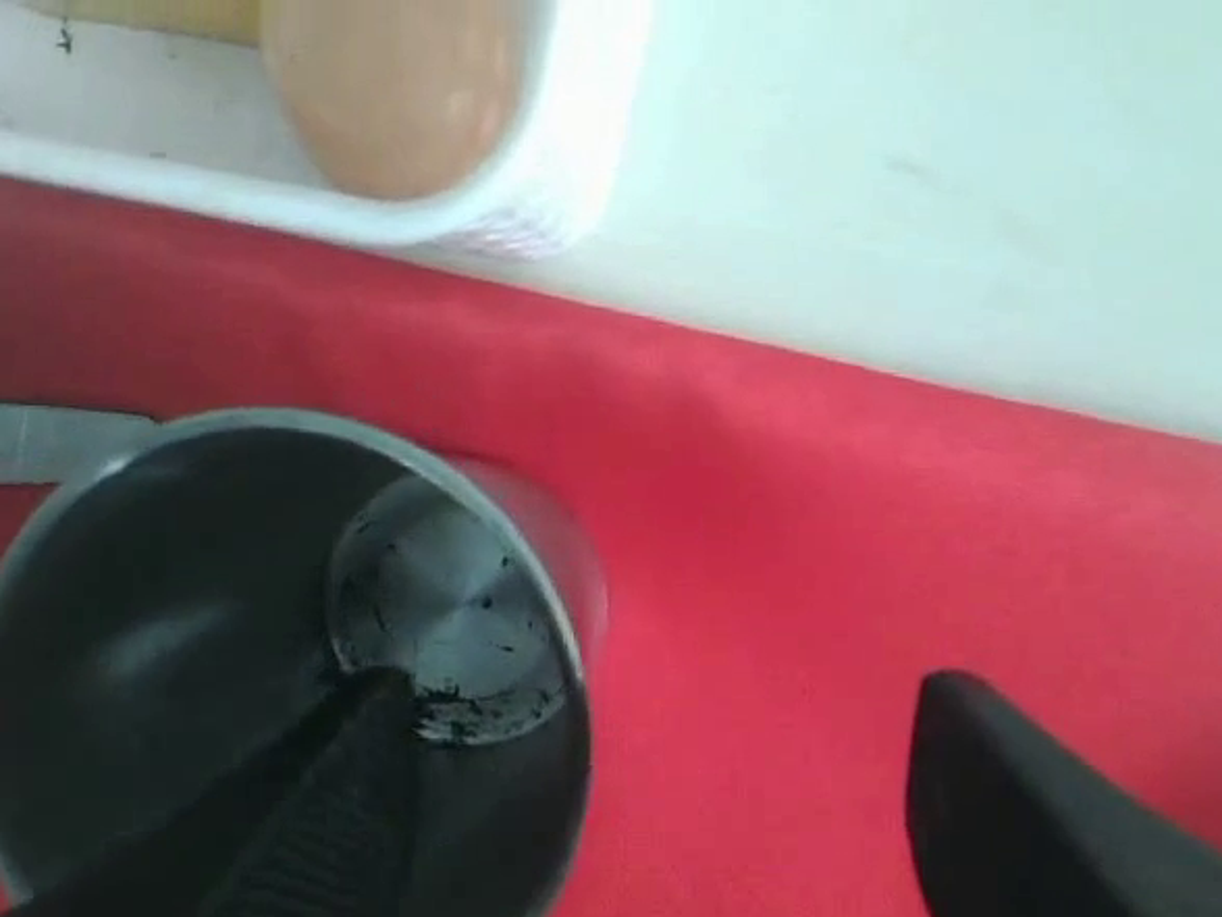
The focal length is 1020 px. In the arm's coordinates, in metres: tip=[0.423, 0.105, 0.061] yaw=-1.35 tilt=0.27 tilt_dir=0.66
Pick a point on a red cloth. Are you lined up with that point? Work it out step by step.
Red cloth: pixel (824, 531)
Where the gripper would land: (695, 591)
Offset right in the image ≈ 0.022 m
Offset up in the image ≈ 0.012 m
Image right, in the arm's axes = (cos(yaw), sin(yaw)) = (cos(-1.35), sin(-1.35)) = (0.219, -0.976)
Image up, in the arm's axes = (-sin(yaw), cos(yaw)) = (0.976, 0.219)
Move = offset right × image right + offset up × image up = 0.022 × (0.219, -0.976) + 0.012 × (0.976, 0.219) = (0.017, -0.019) m
Target = tip + move = (0.423, 0.105) + (0.017, -0.019) = (0.440, 0.086) m
Length of the move = √(0.017² + (-0.019)²) = 0.025 m
Lined up (within 0.02 m)? 0.025 ≥ 0.02, so no
